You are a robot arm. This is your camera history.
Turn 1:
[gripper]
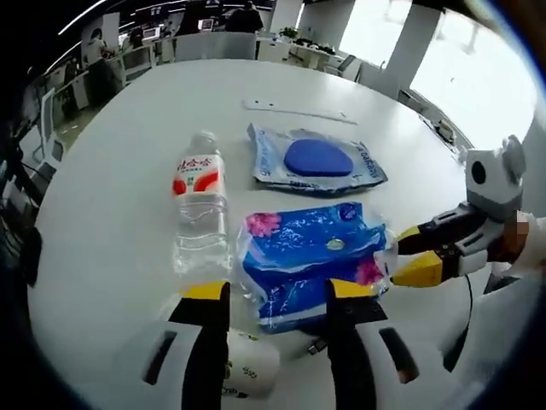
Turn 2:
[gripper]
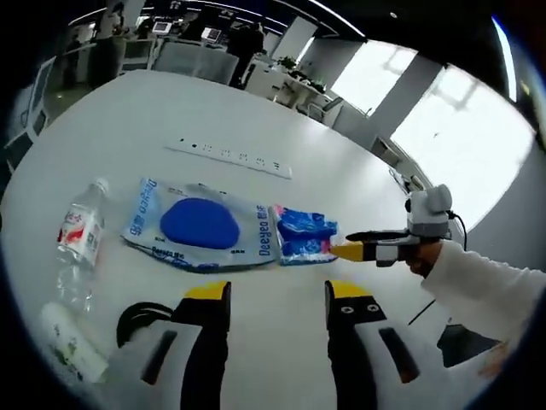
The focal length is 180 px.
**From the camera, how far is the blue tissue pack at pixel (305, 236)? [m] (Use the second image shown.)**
0.295 m.

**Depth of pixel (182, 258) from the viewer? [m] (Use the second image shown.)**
0.187 m.

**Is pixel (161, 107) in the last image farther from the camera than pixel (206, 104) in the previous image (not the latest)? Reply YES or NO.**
YES.

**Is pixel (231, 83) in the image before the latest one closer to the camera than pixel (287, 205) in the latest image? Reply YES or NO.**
NO.

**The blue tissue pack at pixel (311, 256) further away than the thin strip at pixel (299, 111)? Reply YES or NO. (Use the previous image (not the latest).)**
NO.

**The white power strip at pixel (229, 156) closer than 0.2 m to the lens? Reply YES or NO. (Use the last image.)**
NO.

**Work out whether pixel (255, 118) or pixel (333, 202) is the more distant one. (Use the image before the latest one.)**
Pixel (255, 118).

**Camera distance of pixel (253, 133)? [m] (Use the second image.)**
0.483 m.

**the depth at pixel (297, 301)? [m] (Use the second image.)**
0.230 m.

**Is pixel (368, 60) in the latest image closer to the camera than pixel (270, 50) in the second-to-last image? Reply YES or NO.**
NO.

